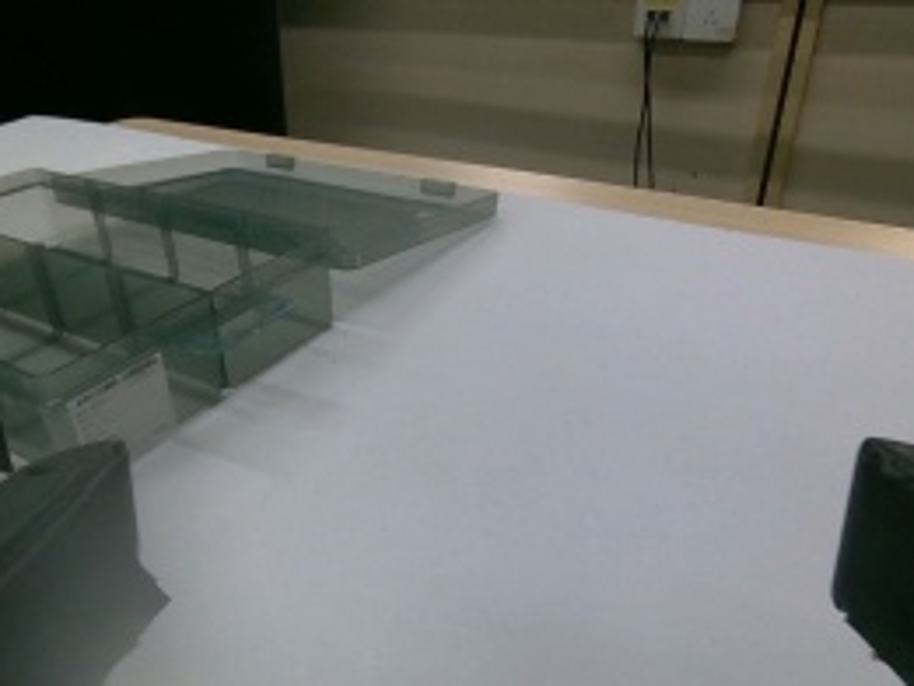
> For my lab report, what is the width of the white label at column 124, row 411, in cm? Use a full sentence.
To fit around the white label at column 124, row 411, the fingers should spread 3.2 centimeters.
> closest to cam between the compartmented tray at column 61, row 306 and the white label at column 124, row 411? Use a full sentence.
In the comparison between the compartmented tray at column 61, row 306 and the white label at column 124, row 411, the closer to the camera is the white label.
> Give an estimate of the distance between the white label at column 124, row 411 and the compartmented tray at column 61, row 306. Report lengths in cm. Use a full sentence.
The distance separating the white label at column 124, row 411 and the compartmented tray at column 61, row 306 is roughly 9.9 centimeters.
